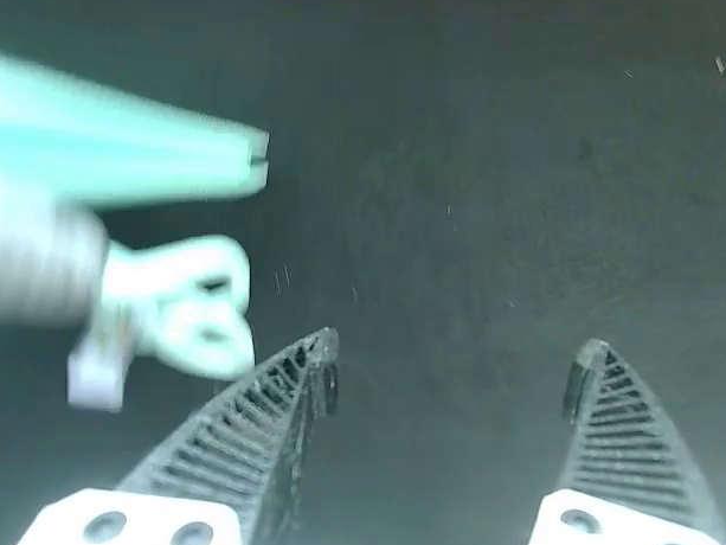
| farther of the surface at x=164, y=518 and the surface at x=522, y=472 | the surface at x=522, y=472 |
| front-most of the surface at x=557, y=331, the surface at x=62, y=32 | the surface at x=557, y=331 |
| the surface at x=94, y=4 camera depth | 31.6 cm |
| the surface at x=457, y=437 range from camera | 25.9 cm |
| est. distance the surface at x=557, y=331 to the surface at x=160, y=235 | 21.0 cm |
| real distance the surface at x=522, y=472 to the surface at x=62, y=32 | 34.9 cm |
